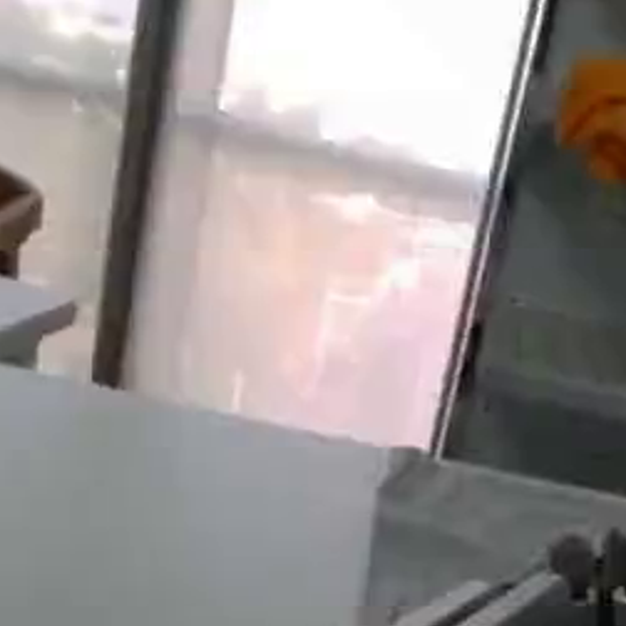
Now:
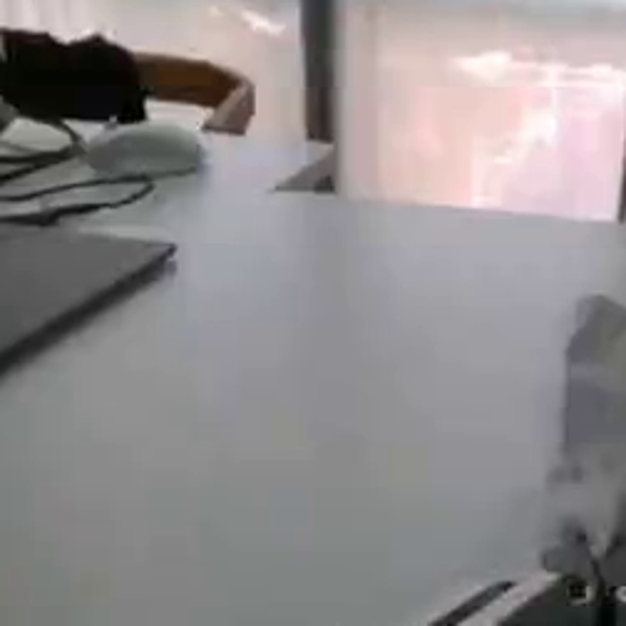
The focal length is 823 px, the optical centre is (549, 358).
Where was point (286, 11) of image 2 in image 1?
[116, 129]
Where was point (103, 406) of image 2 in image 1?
out of view
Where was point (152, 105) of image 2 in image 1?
out of view
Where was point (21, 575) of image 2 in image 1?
out of view
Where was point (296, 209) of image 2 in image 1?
out of view
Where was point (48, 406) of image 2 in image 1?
out of view
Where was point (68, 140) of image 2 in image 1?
out of view
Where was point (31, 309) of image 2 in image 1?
out of view
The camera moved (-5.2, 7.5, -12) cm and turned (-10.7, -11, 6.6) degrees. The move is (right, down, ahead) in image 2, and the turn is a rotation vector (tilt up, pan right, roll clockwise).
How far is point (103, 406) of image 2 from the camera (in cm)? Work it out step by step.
In image 1: out of view, so can't triangulate
Estimated depth ≈ 36.6 cm
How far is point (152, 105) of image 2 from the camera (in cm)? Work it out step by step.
In image 1: out of view, so can't triangulate
Estimated depth ≈ 179.5 cm
